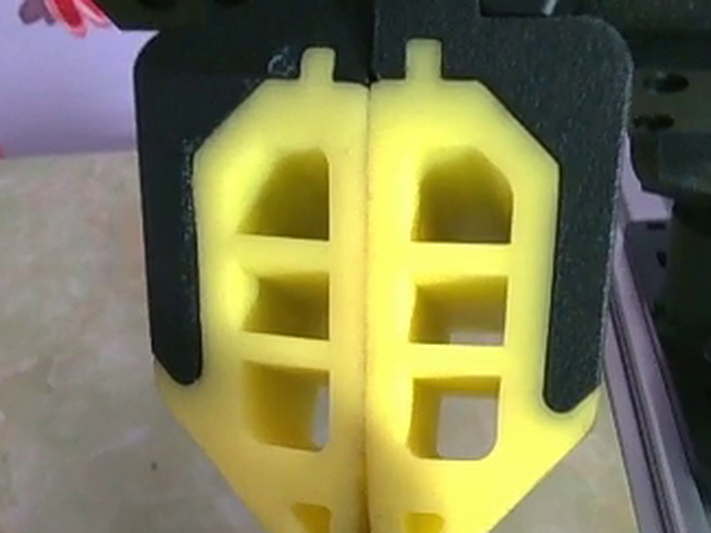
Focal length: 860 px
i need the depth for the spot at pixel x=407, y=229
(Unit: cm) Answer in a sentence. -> Measured from the camera, the spot at pixel x=407, y=229 is 9.1 cm away.
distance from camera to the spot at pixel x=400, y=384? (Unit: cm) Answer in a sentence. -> In camera coordinates, the spot at pixel x=400, y=384 has a depth of 9.3 cm.
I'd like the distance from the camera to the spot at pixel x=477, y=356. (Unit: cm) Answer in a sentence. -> Along the camera's viewing axis, the spot at pixel x=477, y=356 is 9.2 cm out.
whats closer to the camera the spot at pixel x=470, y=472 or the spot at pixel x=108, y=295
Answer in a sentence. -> Comparing the spot at pixel x=470, y=472 and the spot at pixel x=108, y=295, the smaller distance from the camera belongs to the spot at pixel x=470, y=472.
